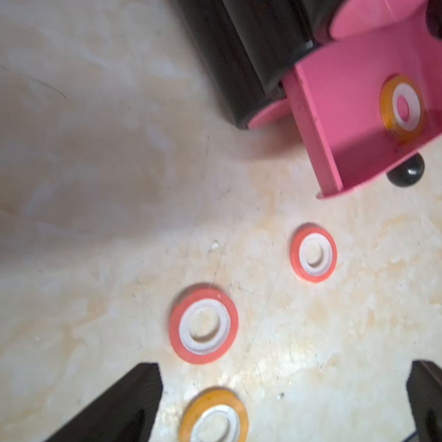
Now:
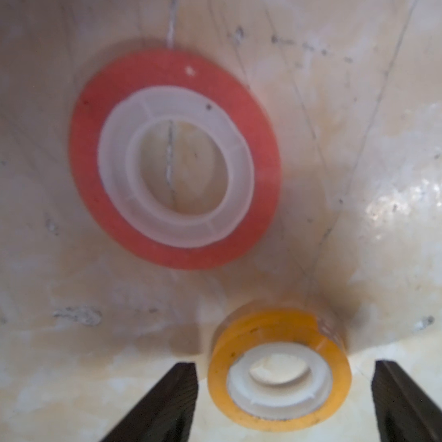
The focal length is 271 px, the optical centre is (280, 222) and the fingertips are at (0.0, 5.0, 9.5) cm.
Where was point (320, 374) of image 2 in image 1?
[233, 427]
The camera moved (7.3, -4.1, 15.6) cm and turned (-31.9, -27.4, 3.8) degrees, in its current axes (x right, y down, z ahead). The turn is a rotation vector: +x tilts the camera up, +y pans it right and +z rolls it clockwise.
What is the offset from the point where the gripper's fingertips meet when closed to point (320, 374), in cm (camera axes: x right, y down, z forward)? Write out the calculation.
In image 1: (233, 427)
Lens distortion: small, but non-square pixels can throw off triangulation
Depth by eye ≈ 10.2 cm
Right of the camera ≈ 1.5 cm
Down from the camera ≈ 5.3 cm
Offset = (right, down, depth) - fingertips = (1.5, 5.3, 10.2) - (0.0, 5.0, 9.5) = (1.5, 0.3, 0.7) cm
Between the fingers? yes
